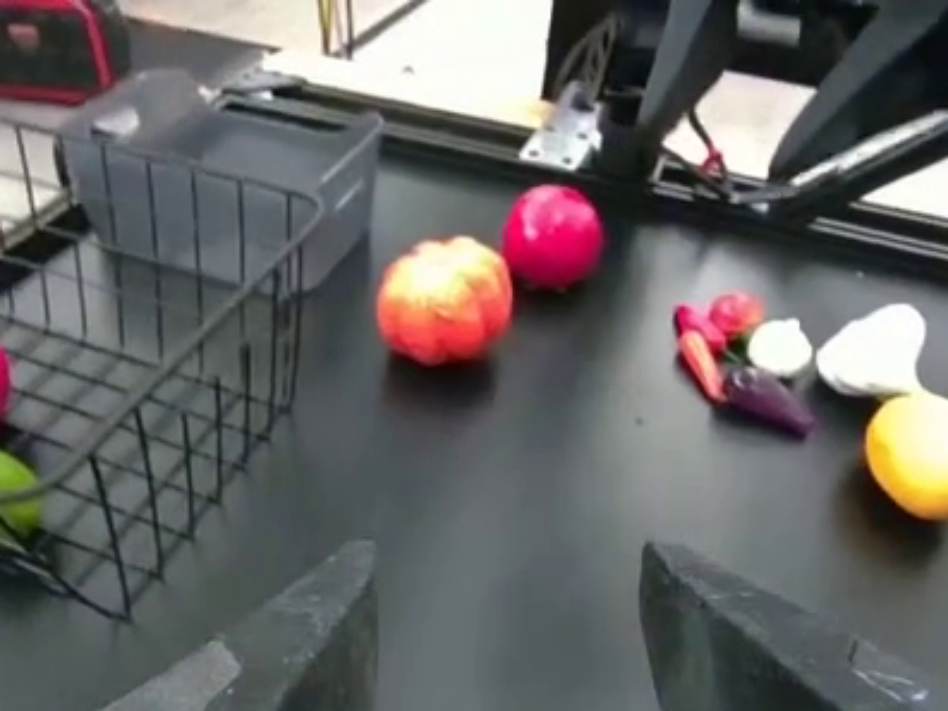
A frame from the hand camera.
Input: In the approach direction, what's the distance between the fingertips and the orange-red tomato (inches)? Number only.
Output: 14.0
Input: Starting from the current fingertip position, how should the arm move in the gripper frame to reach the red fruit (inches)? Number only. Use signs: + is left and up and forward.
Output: (-2.5, 0.2, 17.5)
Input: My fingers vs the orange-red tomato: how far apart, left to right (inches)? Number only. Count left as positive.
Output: 0.4
